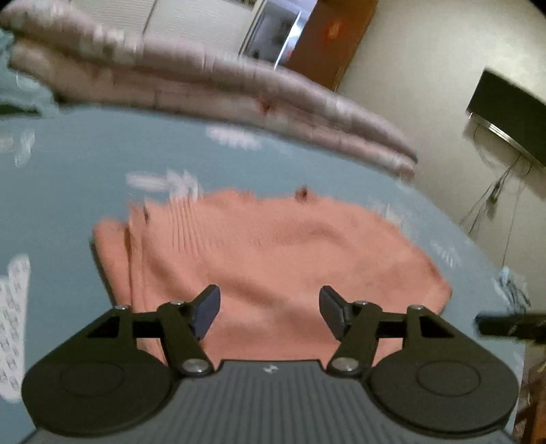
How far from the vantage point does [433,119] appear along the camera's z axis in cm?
148.6

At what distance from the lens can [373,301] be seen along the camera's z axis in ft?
0.900

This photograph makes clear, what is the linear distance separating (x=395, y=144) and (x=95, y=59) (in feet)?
3.797

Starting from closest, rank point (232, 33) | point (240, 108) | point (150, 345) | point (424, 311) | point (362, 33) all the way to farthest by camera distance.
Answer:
point (424, 311)
point (150, 345)
point (240, 108)
point (232, 33)
point (362, 33)

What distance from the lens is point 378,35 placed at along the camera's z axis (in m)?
1.740

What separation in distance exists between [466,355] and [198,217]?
255 millimetres

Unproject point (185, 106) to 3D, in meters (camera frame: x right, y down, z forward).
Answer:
(-0.215, -0.316, 0.568)

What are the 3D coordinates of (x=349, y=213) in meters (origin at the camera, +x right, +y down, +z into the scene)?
(0.137, -0.029, 0.422)

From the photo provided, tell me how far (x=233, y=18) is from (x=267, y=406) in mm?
2312

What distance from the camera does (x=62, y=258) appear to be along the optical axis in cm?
17.4

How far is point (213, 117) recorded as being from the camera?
2.034 feet

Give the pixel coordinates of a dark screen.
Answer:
[508,113]

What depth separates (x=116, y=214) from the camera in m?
0.244

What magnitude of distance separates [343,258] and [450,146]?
1732mm

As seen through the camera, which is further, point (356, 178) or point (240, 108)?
point (356, 178)

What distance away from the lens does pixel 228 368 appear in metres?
0.059

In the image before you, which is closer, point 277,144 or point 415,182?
point 277,144

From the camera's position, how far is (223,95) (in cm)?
59.8
